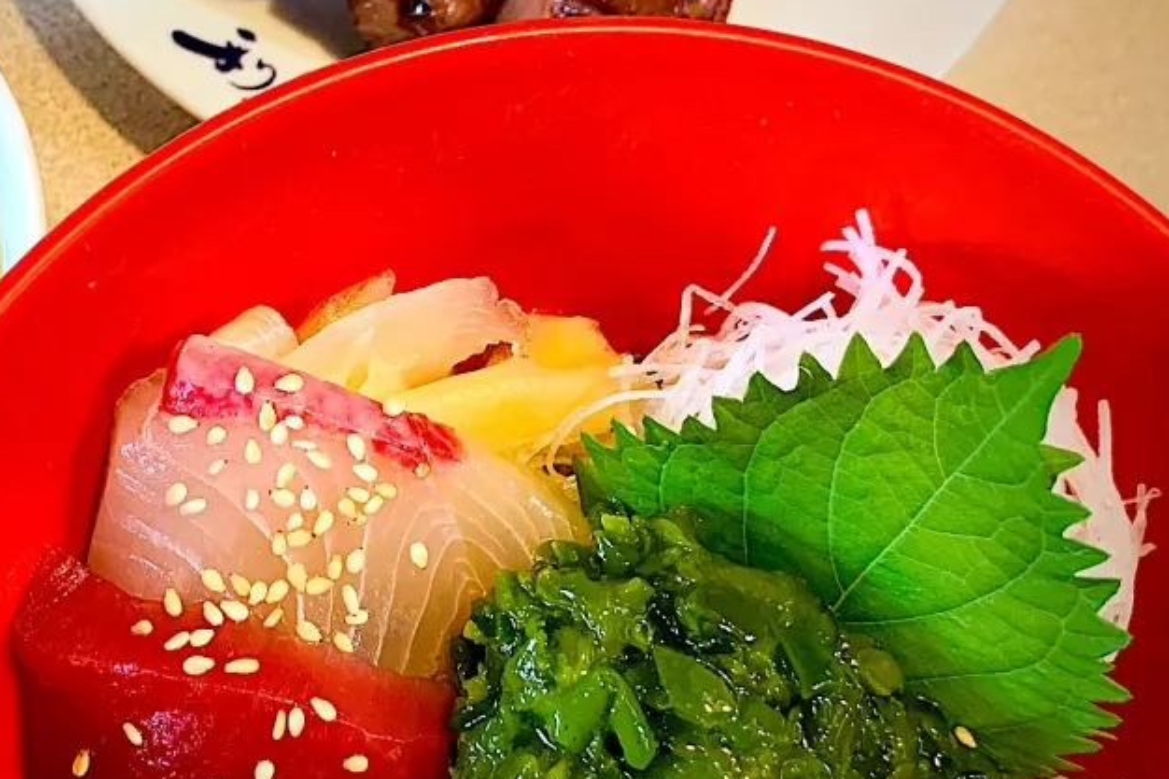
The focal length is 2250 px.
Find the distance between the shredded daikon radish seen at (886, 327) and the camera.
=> 27 cm.
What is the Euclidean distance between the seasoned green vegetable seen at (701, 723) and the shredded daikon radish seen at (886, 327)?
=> 7 cm.
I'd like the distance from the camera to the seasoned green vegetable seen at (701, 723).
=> 23 cm.
